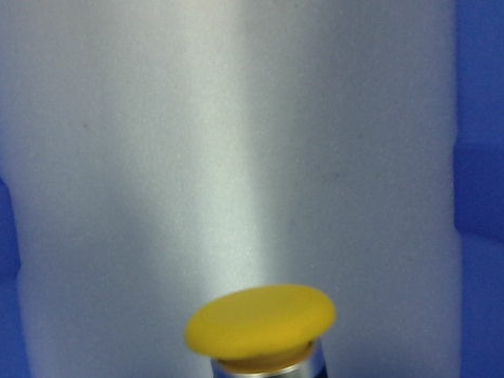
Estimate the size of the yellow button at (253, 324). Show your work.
Actual size: about 4.1 cm
Edges: (185, 331), (334, 316)
Apparent size = sqrt((334 - 185)^2 + (331 - 316)^2) = 150 px
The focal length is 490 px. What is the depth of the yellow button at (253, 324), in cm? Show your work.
Depth = focal length * actual size / apparent size = 490 * 4.1 / 150 = 13.4 cm
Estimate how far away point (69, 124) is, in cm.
18.3
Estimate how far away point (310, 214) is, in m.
0.19
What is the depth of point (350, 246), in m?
0.20
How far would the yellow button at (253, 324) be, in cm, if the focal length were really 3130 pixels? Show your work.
Depth = focal length * actual size / apparent size = 3130 * 4.1 / 150 = 85.6 cm
